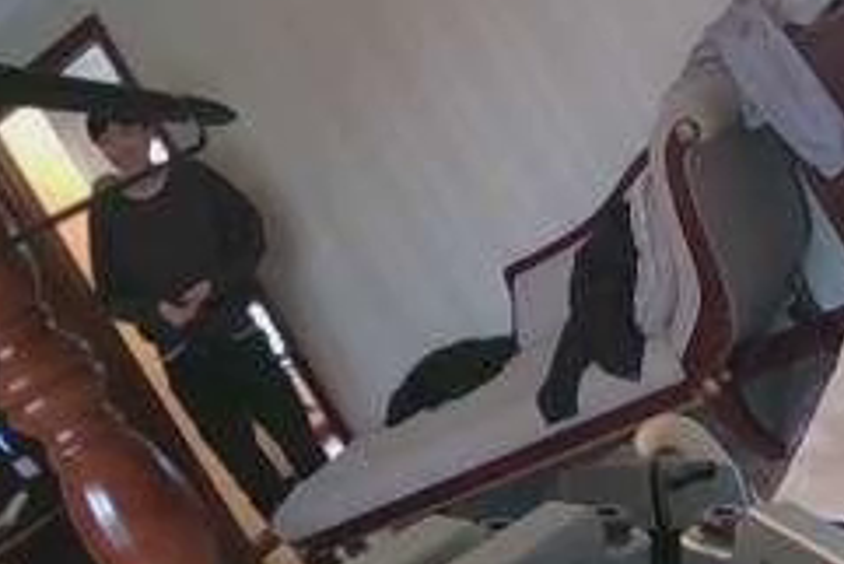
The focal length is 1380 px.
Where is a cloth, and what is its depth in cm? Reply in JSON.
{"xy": [782, 89], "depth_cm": 332.3}
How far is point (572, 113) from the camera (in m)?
4.163
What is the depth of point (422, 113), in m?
4.376
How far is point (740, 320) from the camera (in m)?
3.355
